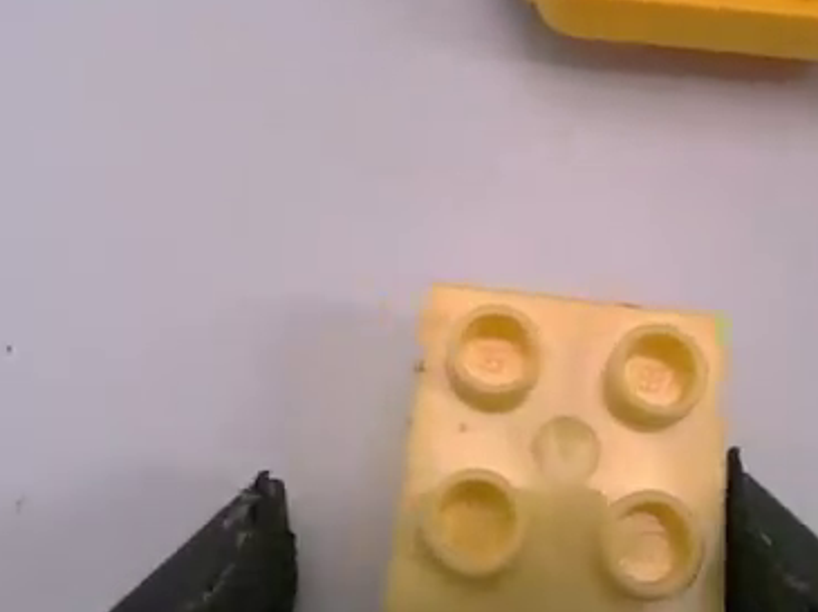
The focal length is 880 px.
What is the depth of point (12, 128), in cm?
12.3
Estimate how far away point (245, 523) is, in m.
0.082
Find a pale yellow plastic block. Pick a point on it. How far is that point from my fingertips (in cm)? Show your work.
Where the fingertips would meet: pixel (487, 527), depth ~ 9.5 cm
Pale yellow plastic block: pixel (556, 570), depth ~ 8.2 cm
Forward = object depth - fingertip depth = 8.2 - 9.5 = -1.3 cm
Right of the fingertips ~ 0.6 cm
Down from the fingertips ~ 0.0 cm
Total distance = sqrt(forward**2 + right**2 + down**2) = sqrt((-1.3)**2 + 0.6**2 + 0.0**2) = 1.4 cm
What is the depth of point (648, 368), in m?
0.090
